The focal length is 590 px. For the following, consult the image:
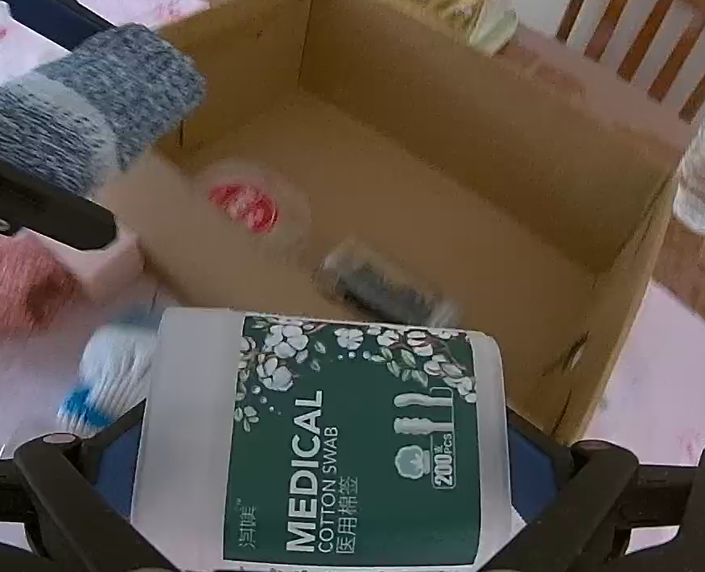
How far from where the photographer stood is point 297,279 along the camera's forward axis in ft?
0.751

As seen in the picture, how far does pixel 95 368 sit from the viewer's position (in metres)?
0.263

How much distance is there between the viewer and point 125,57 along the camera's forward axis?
0.180m

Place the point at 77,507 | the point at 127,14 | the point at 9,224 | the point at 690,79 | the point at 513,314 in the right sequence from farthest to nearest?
1. the point at 690,79
2. the point at 127,14
3. the point at 513,314
4. the point at 9,224
5. the point at 77,507

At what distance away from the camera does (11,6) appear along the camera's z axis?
6.71 inches

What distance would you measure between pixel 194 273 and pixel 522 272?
0.730 ft

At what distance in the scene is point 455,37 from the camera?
0.366m

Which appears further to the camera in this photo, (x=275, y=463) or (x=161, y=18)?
(x=161, y=18)

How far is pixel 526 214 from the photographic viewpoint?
1.355 feet

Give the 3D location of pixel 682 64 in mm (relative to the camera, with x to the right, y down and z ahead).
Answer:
(712, -467, 1079)

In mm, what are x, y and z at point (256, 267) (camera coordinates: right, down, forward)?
(-39, -8, 244)

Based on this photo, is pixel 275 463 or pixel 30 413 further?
pixel 30 413

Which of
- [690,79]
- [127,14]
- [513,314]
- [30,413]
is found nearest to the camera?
[30,413]

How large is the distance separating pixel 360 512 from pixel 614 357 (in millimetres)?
161

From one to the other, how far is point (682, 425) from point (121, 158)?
0.366m

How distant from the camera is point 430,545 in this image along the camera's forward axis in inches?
4.23

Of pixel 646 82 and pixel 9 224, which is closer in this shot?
pixel 9 224

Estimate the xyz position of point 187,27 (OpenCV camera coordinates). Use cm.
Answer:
(-9.8, -15.4, 32.5)

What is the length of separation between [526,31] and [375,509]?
661mm

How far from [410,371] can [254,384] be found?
0.033 m

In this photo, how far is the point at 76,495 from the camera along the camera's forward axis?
71 mm

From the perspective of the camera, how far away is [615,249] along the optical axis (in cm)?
38.3
